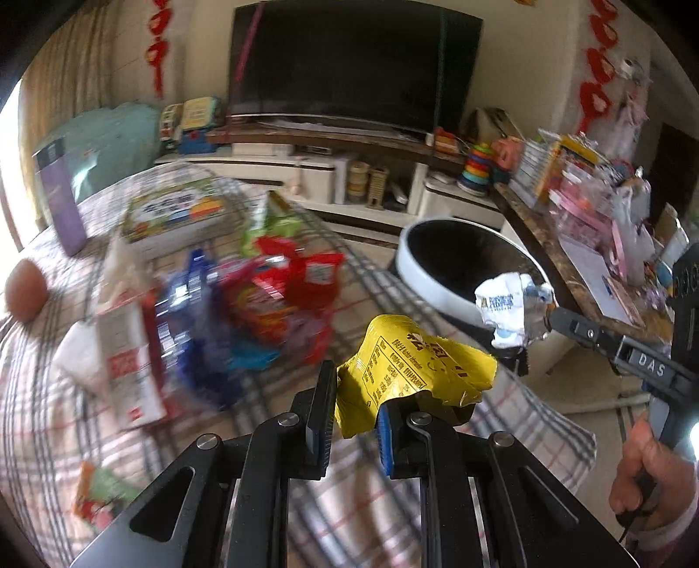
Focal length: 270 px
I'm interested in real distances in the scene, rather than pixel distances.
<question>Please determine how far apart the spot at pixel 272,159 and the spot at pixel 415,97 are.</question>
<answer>about 28.7 in</answer>
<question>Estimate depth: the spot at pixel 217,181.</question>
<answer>about 15.3 in</answer>
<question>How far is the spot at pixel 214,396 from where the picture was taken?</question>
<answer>about 5.9 in</answer>
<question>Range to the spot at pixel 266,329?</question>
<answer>about 7.1 in</answer>
